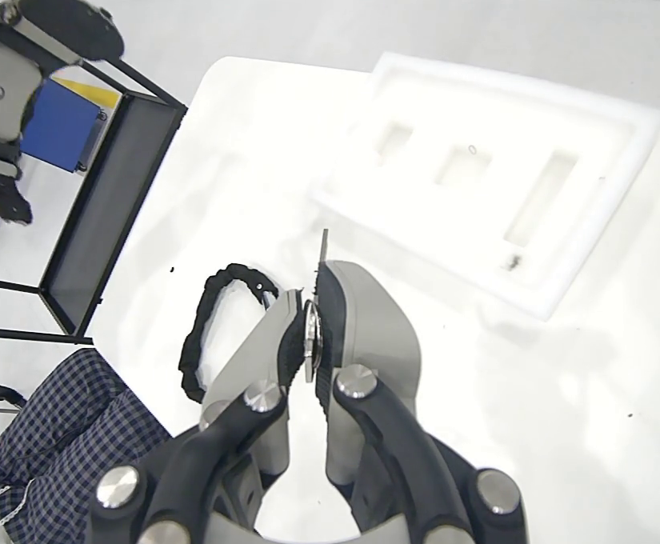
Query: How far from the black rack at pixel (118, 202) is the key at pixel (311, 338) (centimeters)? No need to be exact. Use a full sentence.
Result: The direct distance between the key at pixel (311, 338) and the black rack at pixel (118, 202) works out to 123 centimeters.
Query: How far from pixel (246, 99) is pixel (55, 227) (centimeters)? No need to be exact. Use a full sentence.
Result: The direct distance between pixel (55, 227) and pixel (246, 99) works out to 198 centimeters.
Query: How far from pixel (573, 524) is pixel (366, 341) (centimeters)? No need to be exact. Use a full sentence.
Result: The direct distance between pixel (366, 341) and pixel (573, 524) works out to 36 centimeters.
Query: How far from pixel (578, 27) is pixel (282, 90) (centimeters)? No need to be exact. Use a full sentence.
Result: The direct distance between pixel (282, 90) and pixel (578, 27) works out to 87 centimeters.
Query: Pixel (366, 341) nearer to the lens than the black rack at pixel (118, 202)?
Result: Yes.
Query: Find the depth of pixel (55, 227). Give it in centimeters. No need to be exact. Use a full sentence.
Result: From the viewpoint of this photo, pixel (55, 227) is 205 centimeters away.
